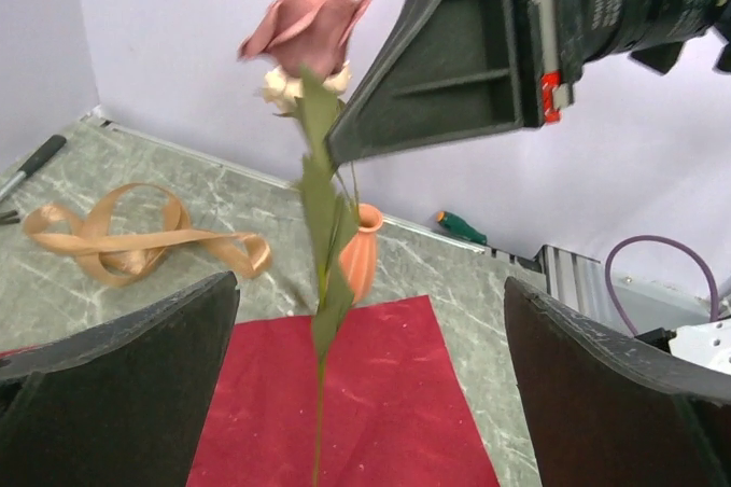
**What's the approach distance from the fingertips to the tan ribbon at x=130, y=252?**
approx. 8.3 inches

